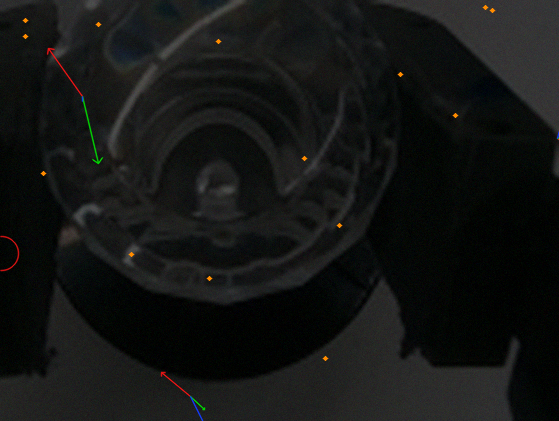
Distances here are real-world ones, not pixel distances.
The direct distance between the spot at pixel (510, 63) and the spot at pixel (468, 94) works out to 8 centimetres.
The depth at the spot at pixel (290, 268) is 8 centimetres.
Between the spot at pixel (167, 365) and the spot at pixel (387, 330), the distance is 5 centimetres.
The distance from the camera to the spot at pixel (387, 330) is 15 centimetres.
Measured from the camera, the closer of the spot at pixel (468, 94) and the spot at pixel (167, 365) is the spot at pixel (468, 94).
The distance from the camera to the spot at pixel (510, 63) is 16 centimetres.
